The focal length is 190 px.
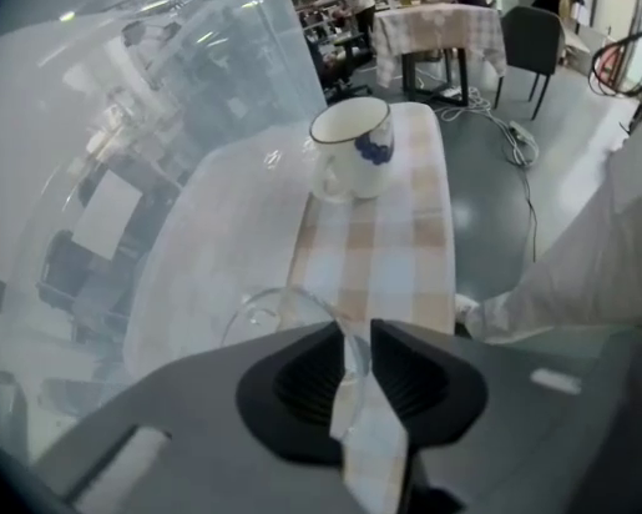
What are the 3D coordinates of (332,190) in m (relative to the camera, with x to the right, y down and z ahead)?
(0.012, -0.080, 0.215)

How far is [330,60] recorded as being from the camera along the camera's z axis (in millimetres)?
980

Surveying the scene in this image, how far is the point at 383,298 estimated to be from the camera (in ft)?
0.506

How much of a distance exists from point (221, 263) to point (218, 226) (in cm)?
7.6

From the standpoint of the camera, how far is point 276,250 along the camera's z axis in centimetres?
22.5

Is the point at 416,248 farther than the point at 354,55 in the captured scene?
No

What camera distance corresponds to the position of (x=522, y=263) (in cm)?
54.3

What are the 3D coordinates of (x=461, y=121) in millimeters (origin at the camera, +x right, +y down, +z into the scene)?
(914, -886, 827)

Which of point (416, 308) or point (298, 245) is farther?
point (298, 245)

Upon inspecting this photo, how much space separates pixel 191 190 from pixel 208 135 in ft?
0.493

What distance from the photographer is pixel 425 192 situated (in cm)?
16.1

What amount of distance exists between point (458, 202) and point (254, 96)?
3.074ft

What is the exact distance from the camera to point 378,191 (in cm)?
18.6

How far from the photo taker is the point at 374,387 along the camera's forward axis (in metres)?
0.136

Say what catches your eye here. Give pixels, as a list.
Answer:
- clear cup (274, 308)

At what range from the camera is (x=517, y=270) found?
54.8 centimetres

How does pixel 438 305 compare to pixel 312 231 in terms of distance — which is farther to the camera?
pixel 312 231

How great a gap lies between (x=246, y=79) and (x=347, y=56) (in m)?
1.355
